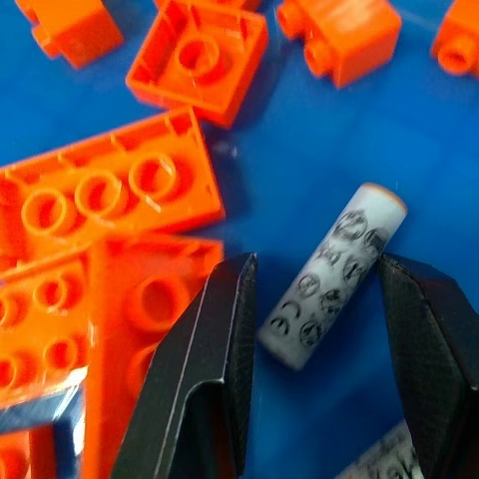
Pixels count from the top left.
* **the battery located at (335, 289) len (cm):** 5
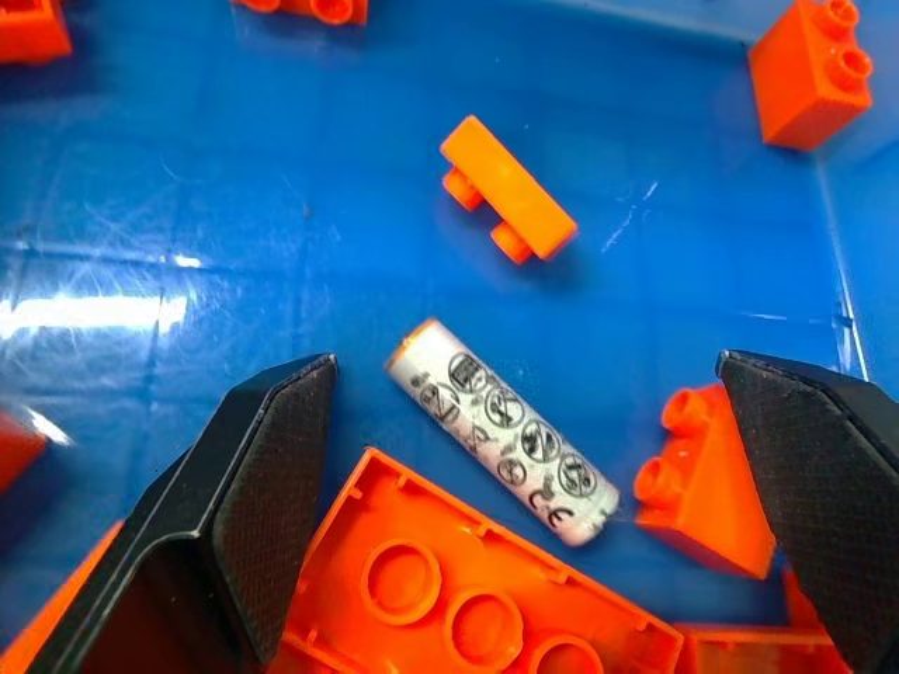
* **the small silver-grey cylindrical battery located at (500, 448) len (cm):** 5
